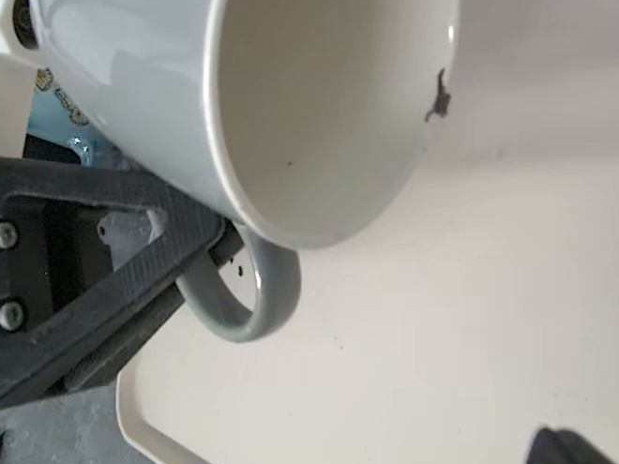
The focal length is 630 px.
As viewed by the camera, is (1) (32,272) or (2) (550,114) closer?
(1) (32,272)

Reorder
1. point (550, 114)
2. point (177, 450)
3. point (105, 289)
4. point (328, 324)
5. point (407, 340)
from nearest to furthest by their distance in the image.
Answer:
point (105, 289)
point (550, 114)
point (407, 340)
point (328, 324)
point (177, 450)

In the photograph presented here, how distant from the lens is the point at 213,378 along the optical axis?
0.352 metres

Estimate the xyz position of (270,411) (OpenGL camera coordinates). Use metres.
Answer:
(-0.021, -0.076, -0.313)

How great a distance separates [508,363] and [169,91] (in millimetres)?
162

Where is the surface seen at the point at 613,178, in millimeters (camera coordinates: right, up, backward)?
(94, 18, -212)

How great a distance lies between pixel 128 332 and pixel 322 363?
0.125 metres

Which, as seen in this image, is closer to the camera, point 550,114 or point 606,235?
point 606,235

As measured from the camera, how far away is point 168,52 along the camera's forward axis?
10.5 cm

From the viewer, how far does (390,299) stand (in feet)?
0.890

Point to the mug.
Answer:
(128, 54)

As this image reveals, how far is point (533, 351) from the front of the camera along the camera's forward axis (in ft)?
0.729

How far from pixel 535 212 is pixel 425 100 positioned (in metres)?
0.095

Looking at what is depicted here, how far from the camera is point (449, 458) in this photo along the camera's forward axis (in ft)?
0.783

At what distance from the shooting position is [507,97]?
0.246 m

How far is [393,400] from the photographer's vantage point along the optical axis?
26.1 cm

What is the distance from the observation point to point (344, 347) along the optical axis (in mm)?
285

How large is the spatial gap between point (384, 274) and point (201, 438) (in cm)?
14.3
